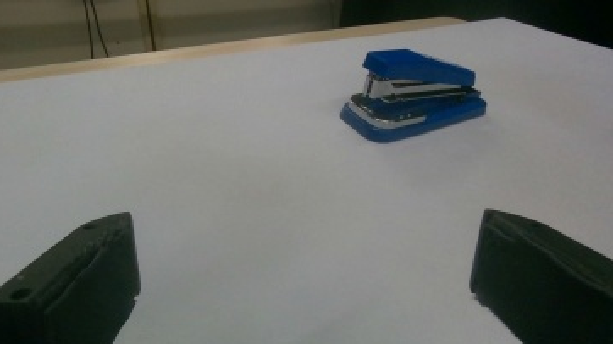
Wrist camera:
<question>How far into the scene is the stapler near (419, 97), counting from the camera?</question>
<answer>30.0 cm</answer>
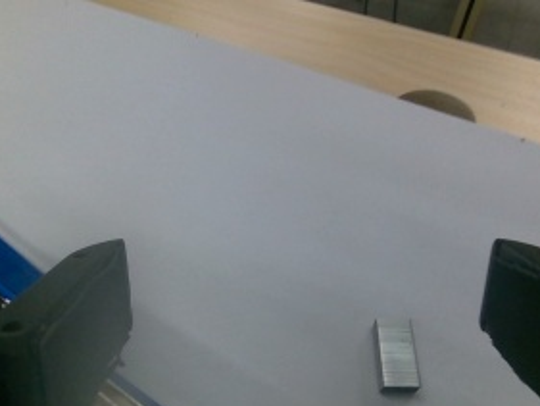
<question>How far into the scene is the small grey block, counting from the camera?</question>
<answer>14.2 cm</answer>
